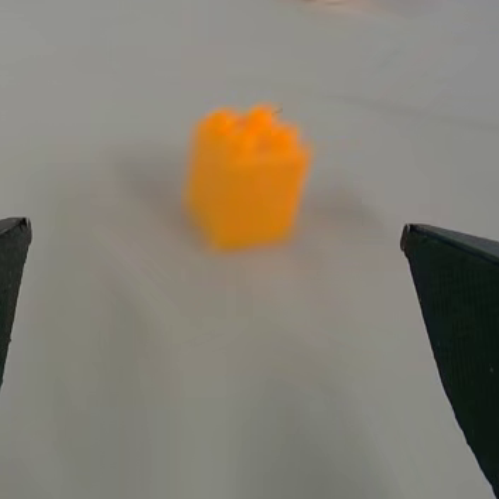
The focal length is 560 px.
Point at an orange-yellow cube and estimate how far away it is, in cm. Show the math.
Position in the image: (248, 157)
Endpoints: (248, 110), (248, 245)
Span in the image = 245 − 110 = 135 px
Actual span ≈ 4.9 cm
Distance from the camera = focal length × actual span / span in the image = 560 × 4.9 / 135 = 20.3 cm
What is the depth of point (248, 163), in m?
0.186
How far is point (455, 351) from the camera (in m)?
0.084
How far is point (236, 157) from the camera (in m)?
0.187
